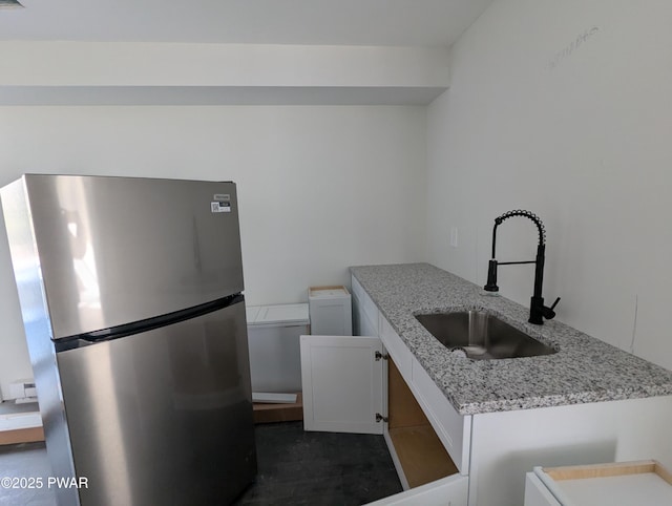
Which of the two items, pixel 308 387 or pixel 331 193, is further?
pixel 331 193

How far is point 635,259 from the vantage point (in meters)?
0.92

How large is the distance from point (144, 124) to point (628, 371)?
114 inches

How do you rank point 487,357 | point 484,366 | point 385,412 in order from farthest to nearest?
point 385,412
point 487,357
point 484,366

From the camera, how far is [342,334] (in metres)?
2.26

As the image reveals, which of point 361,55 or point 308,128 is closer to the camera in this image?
point 361,55

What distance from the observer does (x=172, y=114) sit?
7.41 feet

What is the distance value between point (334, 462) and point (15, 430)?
2091 millimetres

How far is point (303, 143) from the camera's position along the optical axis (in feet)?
7.83

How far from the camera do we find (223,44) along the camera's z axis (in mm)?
1881

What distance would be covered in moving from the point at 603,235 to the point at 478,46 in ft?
4.16

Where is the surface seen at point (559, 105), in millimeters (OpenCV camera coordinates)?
(846, -559, 1164)

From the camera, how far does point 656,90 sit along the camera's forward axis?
0.84m

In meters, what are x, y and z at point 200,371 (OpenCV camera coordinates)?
(-0.57, 0.50, 1.29)

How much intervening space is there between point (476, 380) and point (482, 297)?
0.84 metres

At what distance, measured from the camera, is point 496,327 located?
1.37 metres

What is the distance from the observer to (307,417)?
6.42 ft

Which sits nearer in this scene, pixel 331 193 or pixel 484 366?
pixel 484 366

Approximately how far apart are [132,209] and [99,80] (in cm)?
137

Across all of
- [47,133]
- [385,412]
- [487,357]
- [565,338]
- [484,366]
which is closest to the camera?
[484,366]

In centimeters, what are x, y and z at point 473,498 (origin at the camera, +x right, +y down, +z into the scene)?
(35, 63, 79)

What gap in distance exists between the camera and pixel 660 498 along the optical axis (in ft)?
2.04

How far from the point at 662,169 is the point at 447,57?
159 centimetres
